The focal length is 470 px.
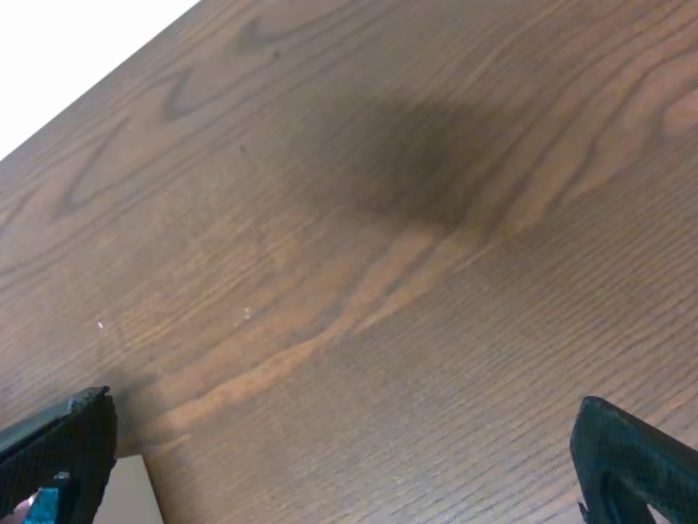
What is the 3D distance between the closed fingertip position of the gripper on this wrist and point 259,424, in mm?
241

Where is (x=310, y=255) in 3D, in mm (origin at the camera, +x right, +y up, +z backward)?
(-28, 5, -336)

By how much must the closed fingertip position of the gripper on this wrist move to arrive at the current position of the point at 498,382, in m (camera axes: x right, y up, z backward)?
(0.089, -0.036, -0.182)

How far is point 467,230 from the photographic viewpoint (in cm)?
30.5

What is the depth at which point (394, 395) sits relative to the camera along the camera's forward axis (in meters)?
0.294

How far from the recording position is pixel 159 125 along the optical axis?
0.415 metres

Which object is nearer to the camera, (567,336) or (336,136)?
(567,336)

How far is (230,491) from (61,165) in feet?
1.121

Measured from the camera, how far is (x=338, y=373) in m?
0.308

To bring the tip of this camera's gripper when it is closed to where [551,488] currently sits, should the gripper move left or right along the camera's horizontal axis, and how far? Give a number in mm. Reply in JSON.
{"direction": "right", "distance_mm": 112}

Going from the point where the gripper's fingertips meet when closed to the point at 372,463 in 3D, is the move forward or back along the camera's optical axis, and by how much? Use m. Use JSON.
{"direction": "forward", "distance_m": 0.193}

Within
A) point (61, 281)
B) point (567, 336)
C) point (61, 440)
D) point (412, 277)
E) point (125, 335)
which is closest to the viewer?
point (61, 440)

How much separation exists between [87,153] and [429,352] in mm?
365

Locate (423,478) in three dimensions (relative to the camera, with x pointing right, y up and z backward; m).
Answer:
(0.044, -0.126, -0.277)

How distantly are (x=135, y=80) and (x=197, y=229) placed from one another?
0.179m

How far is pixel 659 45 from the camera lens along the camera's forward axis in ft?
0.974

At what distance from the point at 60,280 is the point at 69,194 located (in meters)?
0.083

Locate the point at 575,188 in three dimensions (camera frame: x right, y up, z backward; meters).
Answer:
(0.138, 0.045, -0.291)

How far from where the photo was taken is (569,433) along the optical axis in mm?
260

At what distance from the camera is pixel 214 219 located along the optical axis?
371 millimetres

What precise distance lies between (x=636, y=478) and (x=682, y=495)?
10 mm

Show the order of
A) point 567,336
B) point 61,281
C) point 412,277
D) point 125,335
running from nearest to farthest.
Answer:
point 567,336 → point 412,277 → point 125,335 → point 61,281

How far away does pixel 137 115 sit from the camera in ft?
1.401

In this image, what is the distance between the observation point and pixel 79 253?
1.340 ft

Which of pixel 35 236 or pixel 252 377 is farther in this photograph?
pixel 35 236

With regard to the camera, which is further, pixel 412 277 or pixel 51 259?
pixel 51 259

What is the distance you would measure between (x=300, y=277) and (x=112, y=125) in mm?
253
